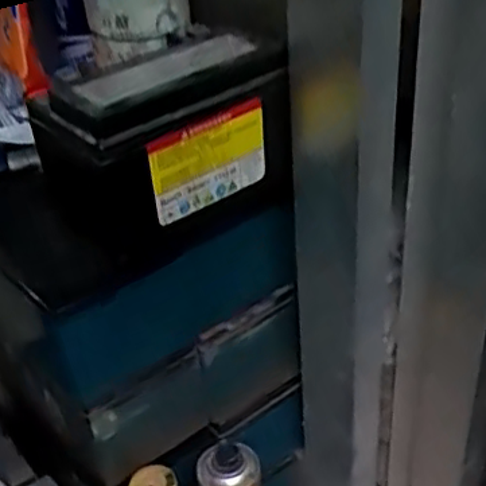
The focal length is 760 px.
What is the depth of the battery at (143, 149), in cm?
49.8
